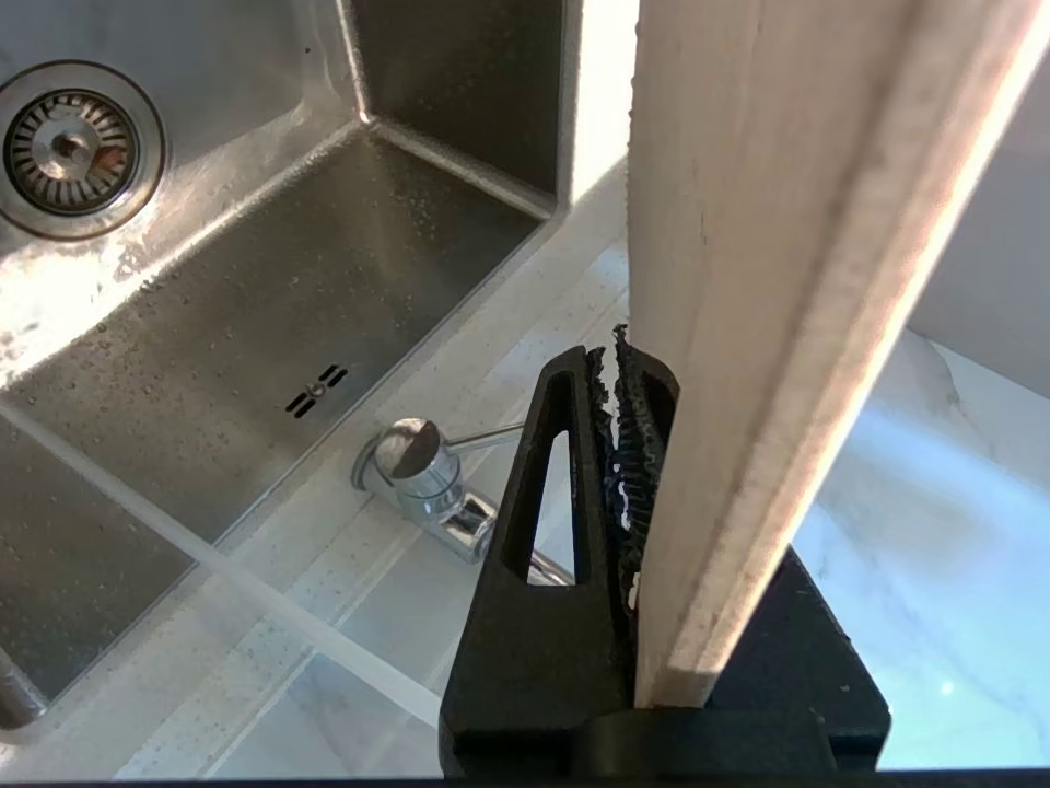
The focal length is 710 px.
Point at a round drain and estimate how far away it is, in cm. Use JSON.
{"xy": [70, 138], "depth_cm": 44.7}
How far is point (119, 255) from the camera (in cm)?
50.9
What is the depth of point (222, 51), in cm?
50.2
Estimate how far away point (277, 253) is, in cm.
56.3
